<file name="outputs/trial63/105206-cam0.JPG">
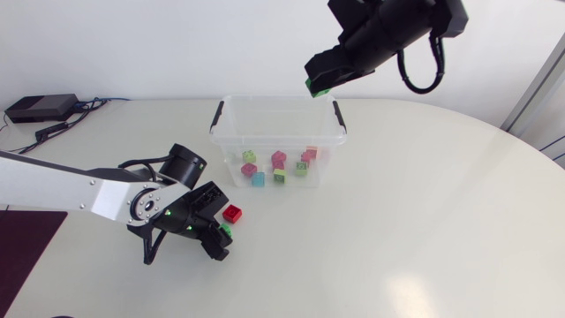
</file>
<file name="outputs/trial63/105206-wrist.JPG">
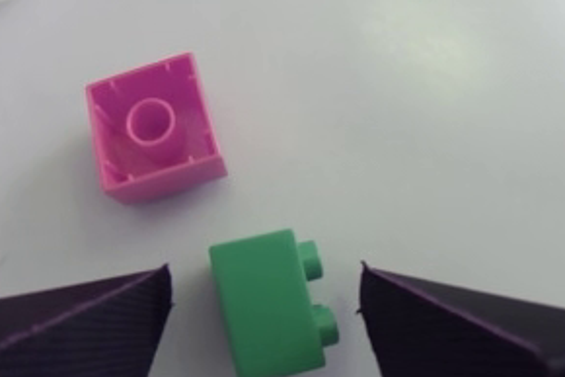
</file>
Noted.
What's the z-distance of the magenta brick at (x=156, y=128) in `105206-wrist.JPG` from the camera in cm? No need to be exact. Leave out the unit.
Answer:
12
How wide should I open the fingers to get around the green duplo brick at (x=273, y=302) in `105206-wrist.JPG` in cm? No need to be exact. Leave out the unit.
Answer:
2
